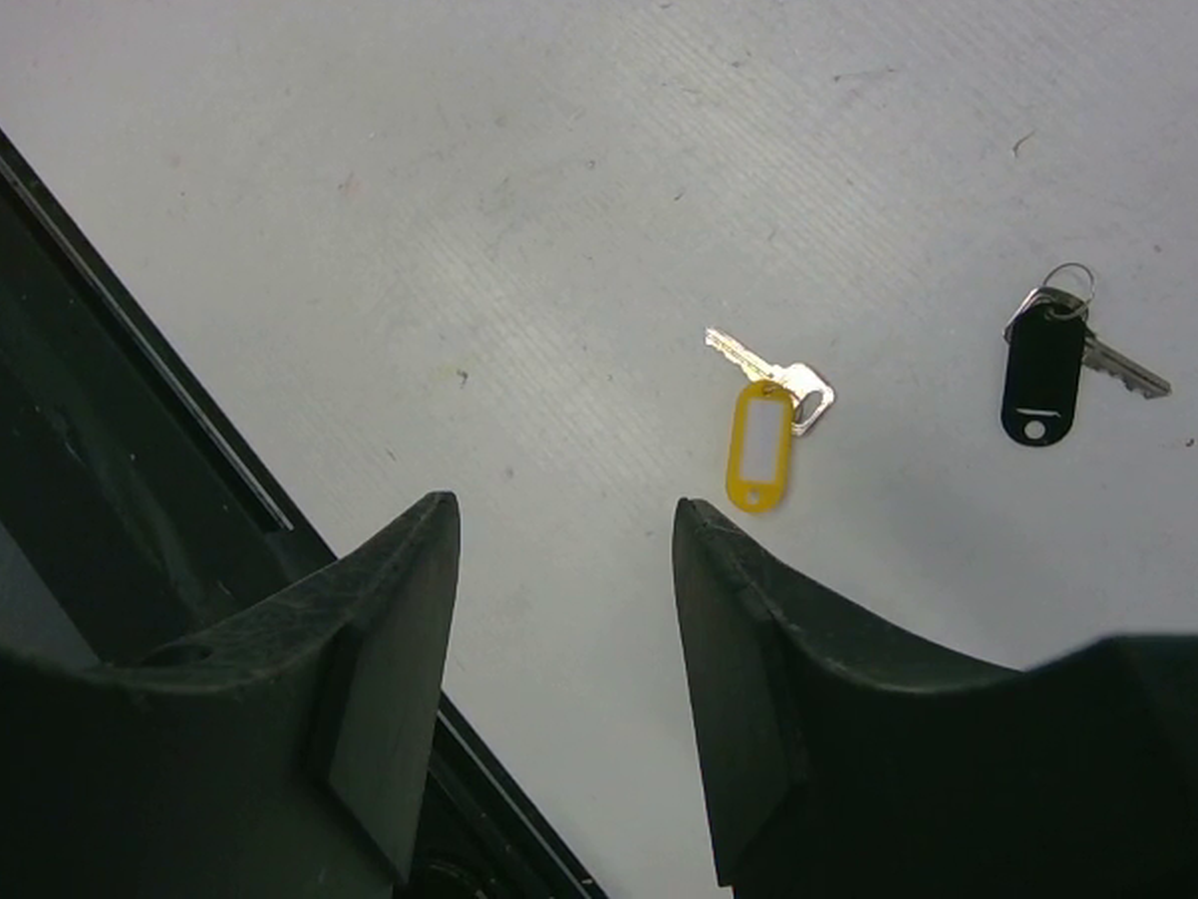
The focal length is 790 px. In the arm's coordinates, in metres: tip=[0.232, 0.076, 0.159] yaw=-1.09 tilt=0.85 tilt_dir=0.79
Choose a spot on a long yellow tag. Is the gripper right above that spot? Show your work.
Long yellow tag: at (764, 409)
Going straight down, the gripper lands at: (706, 438)
Gap right in the image ≈ 0.022 m
Gap up in the image ≈ 0.012 m
Image right, in the arm's axes = (cos(yaw), sin(yaw)) = (cos(-1.09), sin(-1.09)) = (0.462, -0.887)
Image up, in the arm's axes = (-sin(yaw), cos(yaw)) = (0.887, 0.462)
Move = gap right · image right + gap up · image up = 0.022 · (0.462, -0.887) + 0.012 · (0.887, 0.462) = (0.021, -0.014) m
Goal = tip + move = (0.232, 0.076) + (0.021, -0.014) = (0.253, 0.062) m
Length of the move = √(0.021² + (-0.014)²) = 0.025 m
Lined up (within 0.02 m)? 0.025 ≥ 0.02, so no
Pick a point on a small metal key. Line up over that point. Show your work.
Small metal key: at (798, 379)
Going straight down, the gripper lands at: (706, 438)
Gap right in the image ≈ 0.033 m
Gap up in the image ≈ 0.023 m
Image right, in the arm's axes = (cos(yaw), sin(yaw)) = (cos(-1.09), sin(-1.09)) = (0.462, -0.887)
Image up, in the arm's axes = (-sin(yaw), cos(yaw)) = (0.887, 0.462)
Move = gap right · image right + gap up · image up = 0.033 · (0.462, -0.887) + 0.023 · (0.887, 0.462) = (0.036, -0.019) m
Goal = tip + move = (0.232, 0.076) + (0.036, -0.019) = (0.268, 0.057) m
Length of the move = √(0.036² + (-0.019)²) = 0.041 m
Lined up before the move (within 0.02 m)? 0.041 ≥ 0.02, so no
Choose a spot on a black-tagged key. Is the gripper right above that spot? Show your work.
Black-tagged key: at (1047, 341)
Going straight down, the gripper lands at: (706, 438)
Gap right in the image ≈ 0.114 m
Gap up in the image ≈ 0.037 m
Image right, in the arm's axes = (cos(yaw), sin(yaw)) = (cos(-1.09), sin(-1.09)) = (0.462, -0.887)
Image up, in the arm's axes = (-sin(yaw), cos(yaw)) = (0.887, 0.462)
Move = gap right · image right + gap up · image up = 0.114 · (0.462, -0.887) + 0.037 · (0.887, 0.462) = (0.085, -0.084) m
Goal = tip + move = (0.232, 0.076) + (0.085, -0.084) = (0.317, -0.008) m
Length of the move = √(0.085² + (-0.084)²) = 0.120 m
Lined up (within 0.02 m)? 0.120 ≥ 0.02, so no
